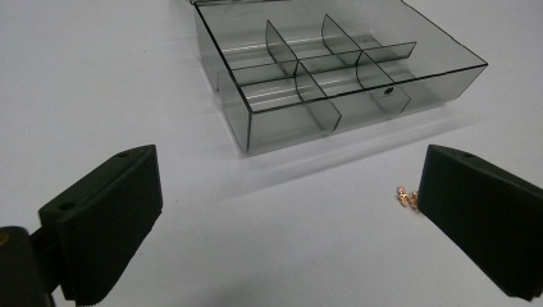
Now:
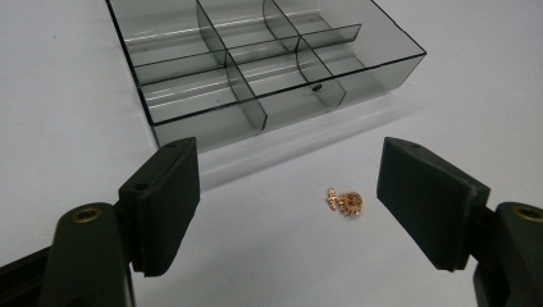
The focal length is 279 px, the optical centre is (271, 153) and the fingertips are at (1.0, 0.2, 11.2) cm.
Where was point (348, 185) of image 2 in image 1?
[415, 184]
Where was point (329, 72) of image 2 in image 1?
[393, 80]
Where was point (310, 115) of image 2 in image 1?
[372, 122]
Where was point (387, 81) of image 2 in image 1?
[445, 92]
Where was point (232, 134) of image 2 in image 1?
[304, 134]
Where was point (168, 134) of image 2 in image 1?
[259, 125]
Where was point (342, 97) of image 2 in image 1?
[406, 104]
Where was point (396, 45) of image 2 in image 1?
[454, 59]
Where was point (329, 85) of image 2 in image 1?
[397, 90]
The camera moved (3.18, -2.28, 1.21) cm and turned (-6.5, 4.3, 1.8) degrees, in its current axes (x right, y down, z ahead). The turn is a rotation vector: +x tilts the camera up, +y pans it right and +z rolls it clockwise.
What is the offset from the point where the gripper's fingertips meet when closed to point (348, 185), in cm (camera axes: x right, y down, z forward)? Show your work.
In image 1: (415, 184)
Lens distortion: small
Without the rotation = (415, 184) rotated by (6.5, -4.3, -1.8) degrees = (389, 148)
Shift in x = 389 − 348 = 41 px
Pixels from centre = 389 − 271 = 118 px
Depth = (focal length × move right − pixels from centre × move ahead) ÷ shift = (279 × 3.18 − 118 × 1.21) ÷ 41 = (887.22 − 142.78) ÷ 41 = 744.44 ÷ 41 = 18.2 cm
Right of the camera = (x − centre x) × depth ÷ focal length = (348 − 271) × 18.2 ÷ 279 = 5.0 cm
Down from the camera = (y − centre y) × depth ÷ focal length = (185 − 153) × 18.2 ÷ 279 = 2.1 cm
Offset = (right, down, depth) − fingertips = (5.0, 2.1, 18.2) − (1.0, 0.2, 11.2) = (4.0, 1.9, 7.0) cm
If I closed now, would that point be between the fingertips? no
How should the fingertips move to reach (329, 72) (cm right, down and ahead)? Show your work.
In image 1: (393, 80)
Lens distortion: small
Without the rotation = (393, 80) rotated by (6.5, -4.3, -1.8) degrees = (370, 44)
Shift in x = 370 − 329 = 41 px
Pixels from centre = 370 − 271 = 99 px
Depth = (focal length × move right − pixels from centre × move ahead) ÷ shift = (279 × 3.18 − 99 × 1.21) ÷ 41 = (887.22 − 119.79) ÷ 41 = 767.43 ÷ 41 = 18.7 cm
Right of the camera = (x − centre x) × depth ÷ focal length = (329 − 271) × 18.7 ÷ 279 = 3.9 cm
Down from the camera = (y − centre y) × depth ÷ focal length = (72 − 153) × 18.7 ÷ 279 = -5.4 cm
Offset = (right, down, depth) − fingertips = (3.9, -5.4, 18.7) − (1.0, 0.2, 11.2) = (2.9, -5.6, 7.5) cm
If I closed now, would that point be between the fingertips? no
